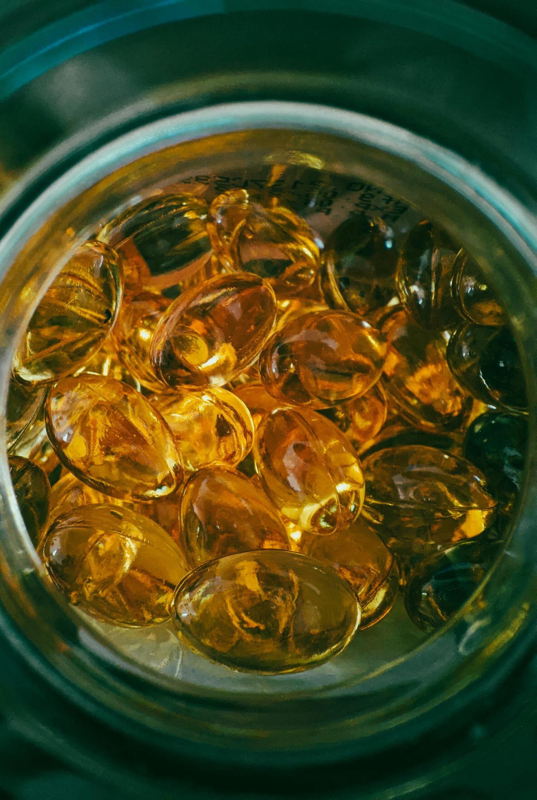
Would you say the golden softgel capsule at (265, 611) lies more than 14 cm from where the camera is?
No
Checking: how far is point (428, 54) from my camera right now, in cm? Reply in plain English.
Point (428, 54) appears at a camera distance of 7.1 cm.
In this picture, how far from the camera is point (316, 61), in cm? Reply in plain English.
The depth of point (316, 61) is 7.0 cm.
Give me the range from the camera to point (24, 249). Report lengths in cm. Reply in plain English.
Along the camera's viewing axis, point (24, 249) is 7.4 cm out.
